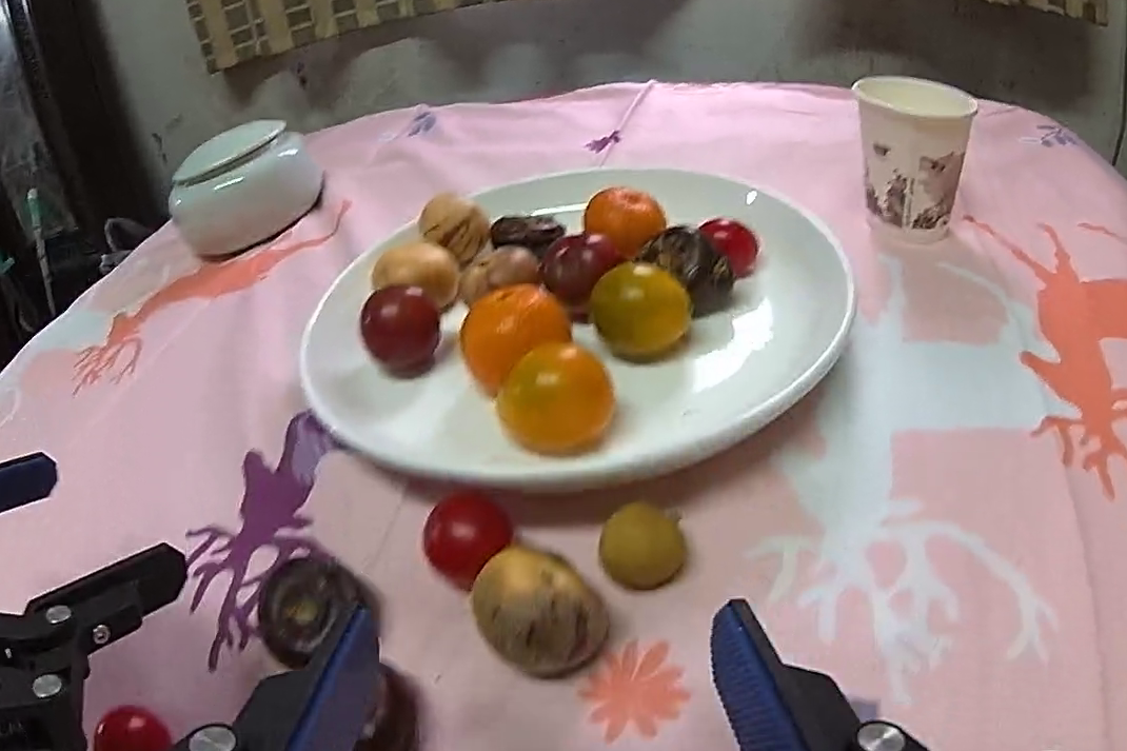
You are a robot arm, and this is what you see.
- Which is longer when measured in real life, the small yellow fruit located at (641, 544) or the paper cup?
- the paper cup
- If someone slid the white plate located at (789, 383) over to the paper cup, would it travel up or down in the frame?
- up
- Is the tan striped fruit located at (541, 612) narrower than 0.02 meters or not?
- no
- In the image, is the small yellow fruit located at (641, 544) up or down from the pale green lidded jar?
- down
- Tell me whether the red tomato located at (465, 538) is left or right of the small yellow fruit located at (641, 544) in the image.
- left
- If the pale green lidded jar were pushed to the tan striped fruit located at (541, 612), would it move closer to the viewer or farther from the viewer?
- closer
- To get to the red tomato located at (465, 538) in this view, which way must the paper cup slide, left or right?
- left
